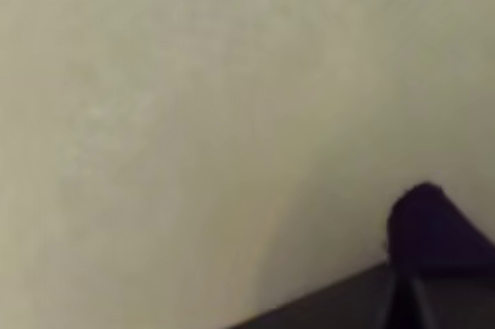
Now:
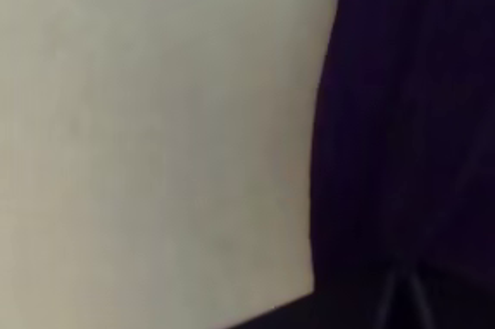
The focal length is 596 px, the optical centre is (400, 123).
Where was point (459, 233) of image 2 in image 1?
out of view
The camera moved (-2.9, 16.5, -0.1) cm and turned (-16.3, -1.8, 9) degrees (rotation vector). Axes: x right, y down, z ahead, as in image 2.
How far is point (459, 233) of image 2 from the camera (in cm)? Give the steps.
Same point in image 1: out of view, so can't triangulate
Depth ≈ 16.9 cm
